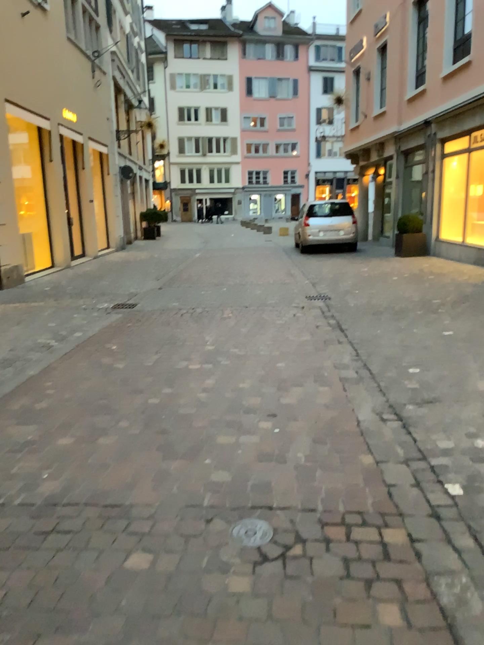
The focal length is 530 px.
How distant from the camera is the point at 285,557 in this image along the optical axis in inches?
78.7

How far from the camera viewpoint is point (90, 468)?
272 cm

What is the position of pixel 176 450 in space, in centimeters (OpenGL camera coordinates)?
(-35, -74, -290)

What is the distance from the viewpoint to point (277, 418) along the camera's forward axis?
3340 mm

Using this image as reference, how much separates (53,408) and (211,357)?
1457mm

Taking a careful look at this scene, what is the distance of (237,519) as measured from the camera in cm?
224

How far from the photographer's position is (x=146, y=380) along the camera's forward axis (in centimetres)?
411

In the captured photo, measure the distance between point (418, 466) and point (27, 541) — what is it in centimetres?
186

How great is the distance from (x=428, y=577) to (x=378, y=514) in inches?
16.0

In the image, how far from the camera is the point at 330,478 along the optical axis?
2584 mm

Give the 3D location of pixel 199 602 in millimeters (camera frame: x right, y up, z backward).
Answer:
(-139, -952, -1764)

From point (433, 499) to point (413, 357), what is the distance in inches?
85.0

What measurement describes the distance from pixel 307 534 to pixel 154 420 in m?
1.46

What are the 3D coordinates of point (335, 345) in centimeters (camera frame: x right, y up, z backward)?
(87, -27, -491)

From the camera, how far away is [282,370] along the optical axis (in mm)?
4262

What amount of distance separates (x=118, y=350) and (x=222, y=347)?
0.97 meters

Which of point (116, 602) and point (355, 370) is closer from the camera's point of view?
point (116, 602)

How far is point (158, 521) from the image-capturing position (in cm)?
224

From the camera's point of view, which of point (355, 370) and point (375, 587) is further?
point (355, 370)

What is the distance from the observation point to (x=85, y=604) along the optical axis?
1766 millimetres
